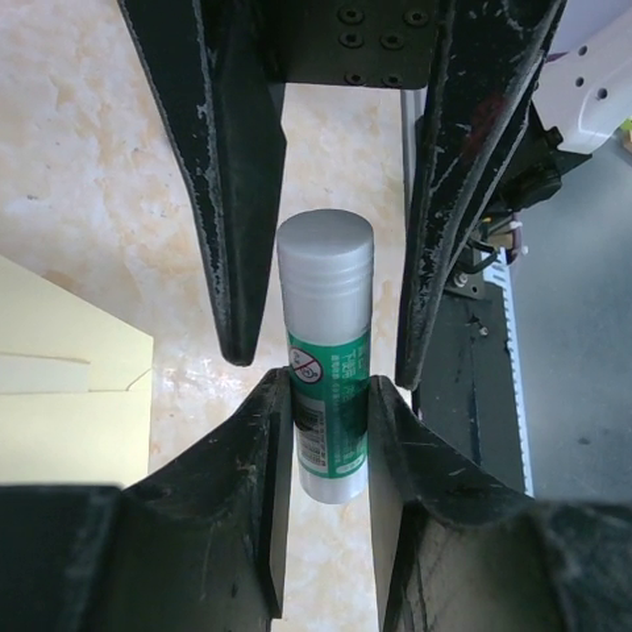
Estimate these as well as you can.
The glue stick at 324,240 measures 0.018 meters across.
